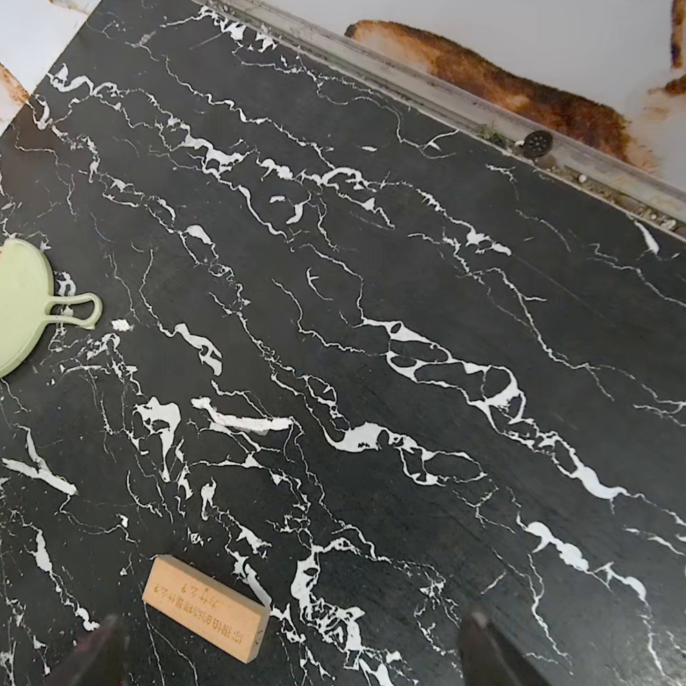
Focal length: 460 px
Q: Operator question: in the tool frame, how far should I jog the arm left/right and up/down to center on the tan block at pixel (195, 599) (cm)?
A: left: 6, then down: 14
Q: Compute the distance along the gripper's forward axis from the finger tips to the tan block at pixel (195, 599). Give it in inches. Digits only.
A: 5
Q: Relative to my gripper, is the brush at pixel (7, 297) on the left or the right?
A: left
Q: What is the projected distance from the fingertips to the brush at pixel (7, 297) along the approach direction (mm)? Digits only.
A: 312
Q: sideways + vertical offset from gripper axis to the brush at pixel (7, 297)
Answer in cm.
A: left: 25, then down: 3
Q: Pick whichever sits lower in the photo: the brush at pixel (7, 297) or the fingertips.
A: the fingertips
